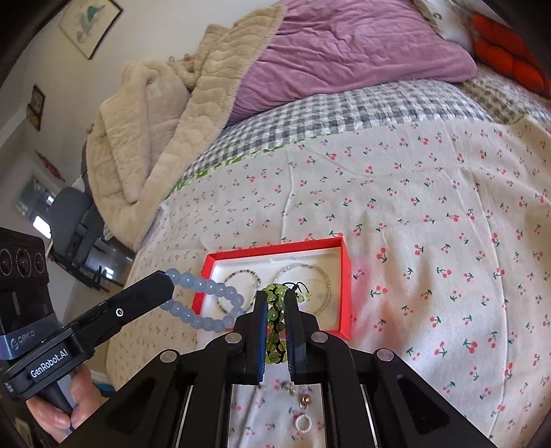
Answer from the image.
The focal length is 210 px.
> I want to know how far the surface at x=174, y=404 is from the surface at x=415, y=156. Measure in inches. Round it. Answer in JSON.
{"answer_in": 14}
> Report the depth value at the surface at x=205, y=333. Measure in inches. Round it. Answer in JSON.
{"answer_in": 11}
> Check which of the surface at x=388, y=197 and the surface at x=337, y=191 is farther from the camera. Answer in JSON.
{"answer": "surface at x=337, y=191"}
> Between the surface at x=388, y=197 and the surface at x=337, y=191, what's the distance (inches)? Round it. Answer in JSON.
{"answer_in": 3}
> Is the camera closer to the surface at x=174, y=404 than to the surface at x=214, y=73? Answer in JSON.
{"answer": true}
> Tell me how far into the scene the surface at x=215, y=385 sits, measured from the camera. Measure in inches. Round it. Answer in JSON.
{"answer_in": 2}
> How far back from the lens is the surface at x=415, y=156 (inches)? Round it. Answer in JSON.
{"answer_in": 10}
